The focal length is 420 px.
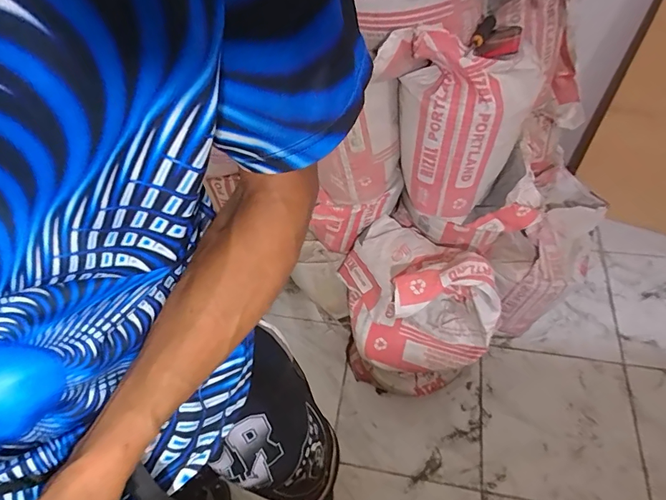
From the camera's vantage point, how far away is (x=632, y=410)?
43.95 inches

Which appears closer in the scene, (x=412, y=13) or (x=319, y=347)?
(x=412, y=13)

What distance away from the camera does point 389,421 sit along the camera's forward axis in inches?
45.18

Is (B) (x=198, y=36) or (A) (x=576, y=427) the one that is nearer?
(B) (x=198, y=36)

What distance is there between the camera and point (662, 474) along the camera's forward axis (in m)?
1.015

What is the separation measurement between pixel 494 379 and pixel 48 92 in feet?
4.071

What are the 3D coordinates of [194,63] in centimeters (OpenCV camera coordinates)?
(-6.4, -8.6, 19.2)

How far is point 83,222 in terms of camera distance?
0.223m

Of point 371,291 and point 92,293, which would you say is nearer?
point 92,293

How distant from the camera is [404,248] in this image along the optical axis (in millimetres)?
989

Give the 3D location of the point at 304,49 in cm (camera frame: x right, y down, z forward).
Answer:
(-1.6, -11.3, 23.6)

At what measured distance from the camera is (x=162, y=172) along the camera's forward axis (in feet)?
0.745

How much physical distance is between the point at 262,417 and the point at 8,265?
0.295m

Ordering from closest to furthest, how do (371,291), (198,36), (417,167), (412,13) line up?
(198,36), (412,13), (417,167), (371,291)

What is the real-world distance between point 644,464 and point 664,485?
0.053m

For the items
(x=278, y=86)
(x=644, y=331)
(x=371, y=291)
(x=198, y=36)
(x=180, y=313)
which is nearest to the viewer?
(x=198, y=36)

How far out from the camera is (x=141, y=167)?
22.2 centimetres

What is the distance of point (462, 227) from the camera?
0.965 m

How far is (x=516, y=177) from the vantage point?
885 millimetres

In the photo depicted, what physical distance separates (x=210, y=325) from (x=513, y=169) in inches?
31.18

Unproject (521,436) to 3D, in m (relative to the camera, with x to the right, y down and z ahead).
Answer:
(0.496, 0.490, 1.095)

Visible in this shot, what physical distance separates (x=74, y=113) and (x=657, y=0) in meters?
1.236

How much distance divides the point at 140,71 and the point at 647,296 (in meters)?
1.534
